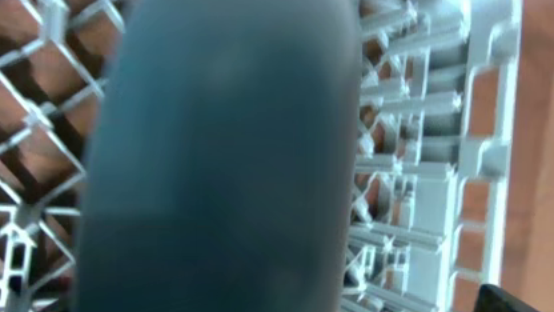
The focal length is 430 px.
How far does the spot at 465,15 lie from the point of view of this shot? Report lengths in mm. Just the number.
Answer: 376
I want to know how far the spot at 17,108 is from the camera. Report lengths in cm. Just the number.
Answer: 25.9
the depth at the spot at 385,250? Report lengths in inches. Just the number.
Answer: 14.8
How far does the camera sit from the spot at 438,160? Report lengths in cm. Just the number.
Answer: 38.4
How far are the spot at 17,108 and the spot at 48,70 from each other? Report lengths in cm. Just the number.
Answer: 2.9
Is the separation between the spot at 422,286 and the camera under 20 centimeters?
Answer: No
